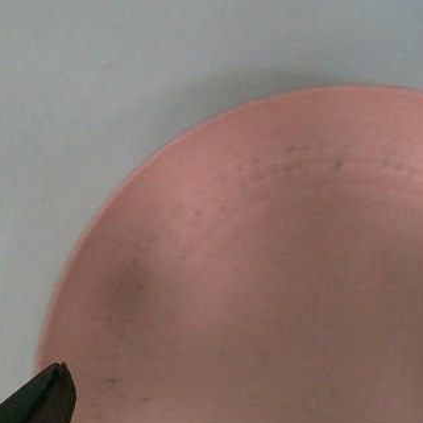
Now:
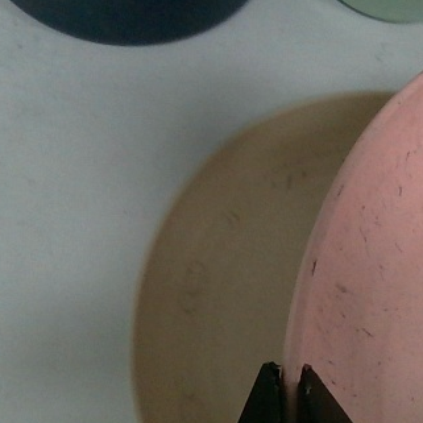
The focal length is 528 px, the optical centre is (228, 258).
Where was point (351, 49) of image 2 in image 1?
out of view
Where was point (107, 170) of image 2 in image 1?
out of view
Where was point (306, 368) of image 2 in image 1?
on the gripper
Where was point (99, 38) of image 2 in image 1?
out of view
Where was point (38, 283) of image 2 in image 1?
out of view
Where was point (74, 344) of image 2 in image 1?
out of view
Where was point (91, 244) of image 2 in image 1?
out of view
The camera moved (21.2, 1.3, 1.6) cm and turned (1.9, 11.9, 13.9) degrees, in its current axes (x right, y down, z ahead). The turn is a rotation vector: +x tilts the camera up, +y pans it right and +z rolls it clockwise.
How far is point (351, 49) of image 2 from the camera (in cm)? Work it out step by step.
Same point in image 1: out of view, so can't triangulate
Depth ≈ 27.7 cm
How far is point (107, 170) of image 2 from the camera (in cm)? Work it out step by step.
Same point in image 1: out of view, so can't triangulate
Depth ≈ 23.4 cm
